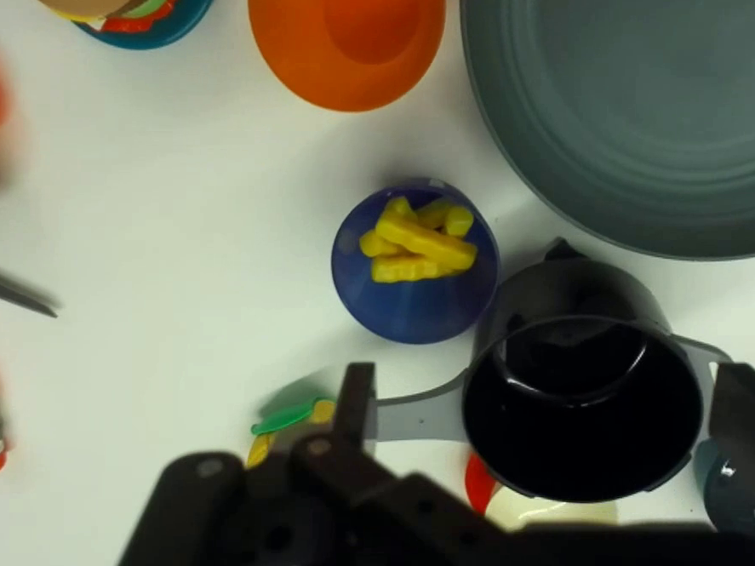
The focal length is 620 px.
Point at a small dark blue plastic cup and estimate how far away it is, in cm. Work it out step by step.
Location: (415, 312)
Opposite edges: (336, 289), (493, 239)
Size in pixels = sqrt((493 - 336)**2 + (289 - 239)**2) = 165 px
True size ~ 8.7 cm
Depth = focal length * true size / size in pixels = 620 * 8.7 / 165 = 32.7 cm
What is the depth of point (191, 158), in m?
0.351
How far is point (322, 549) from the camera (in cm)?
11.5
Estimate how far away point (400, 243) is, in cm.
31.7
